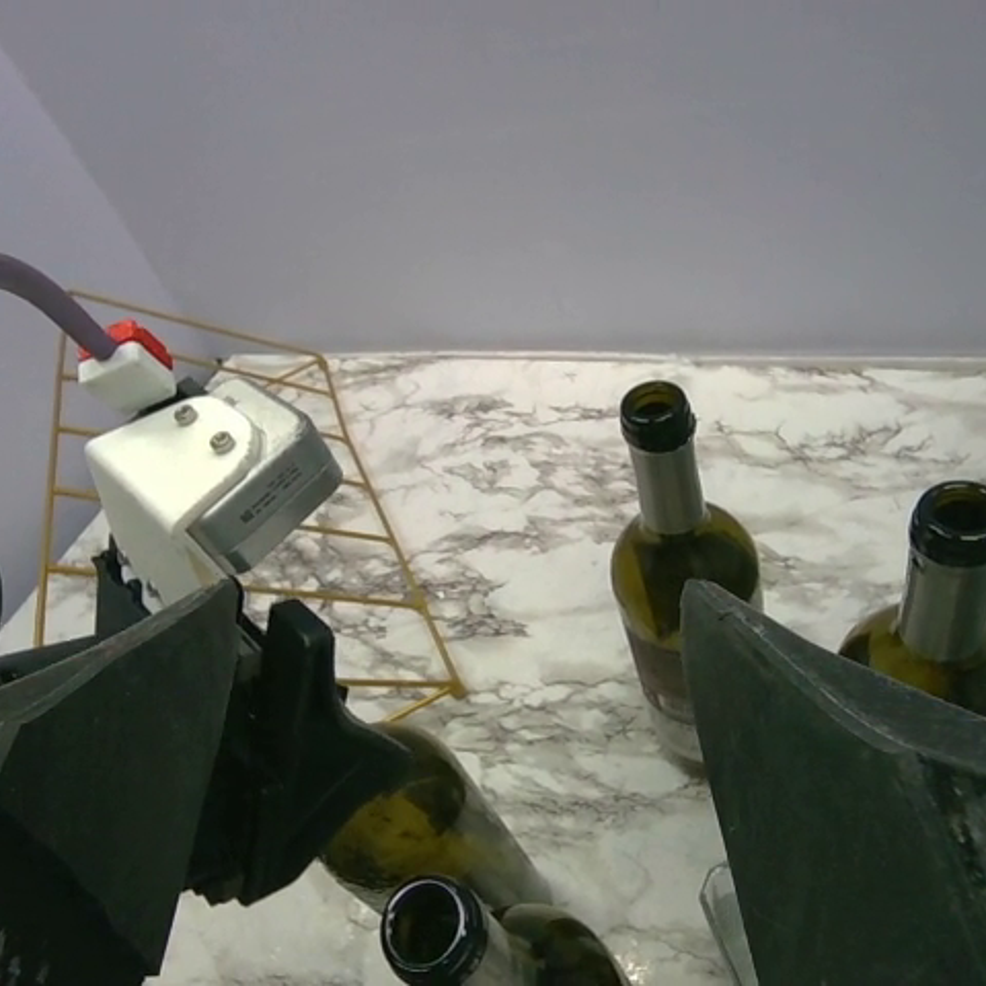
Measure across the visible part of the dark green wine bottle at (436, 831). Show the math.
Real span ≈ 7.1 cm
Edges: (354, 892), (483, 797)
Span in the image = √((483 - 354)² + (892 - 797)²) = 160 px
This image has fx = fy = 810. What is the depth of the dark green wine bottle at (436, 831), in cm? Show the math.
Distance = focal length × real span / span in the image = 810 × 7.1 / 160 = 35.9 cm
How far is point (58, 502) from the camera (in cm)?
90.7
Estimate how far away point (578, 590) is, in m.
0.639
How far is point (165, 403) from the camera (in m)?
0.218
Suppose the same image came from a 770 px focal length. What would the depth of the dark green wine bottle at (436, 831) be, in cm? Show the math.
Distance = focal length × real span / span in the image = 770 × 7.1 / 160 = 34.2 cm
